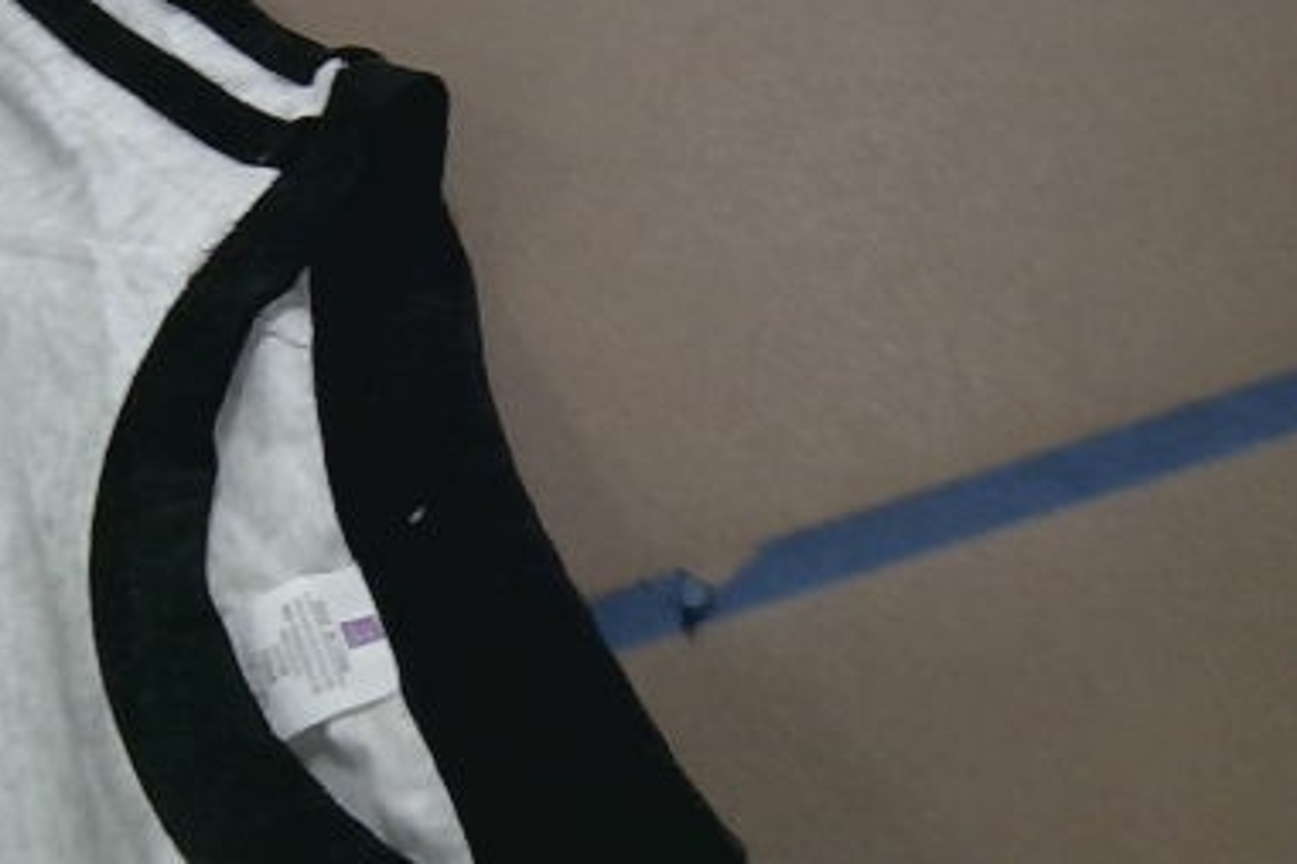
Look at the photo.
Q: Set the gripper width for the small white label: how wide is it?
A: 2.0 cm
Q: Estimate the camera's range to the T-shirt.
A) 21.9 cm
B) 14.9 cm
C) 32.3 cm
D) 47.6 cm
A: A)
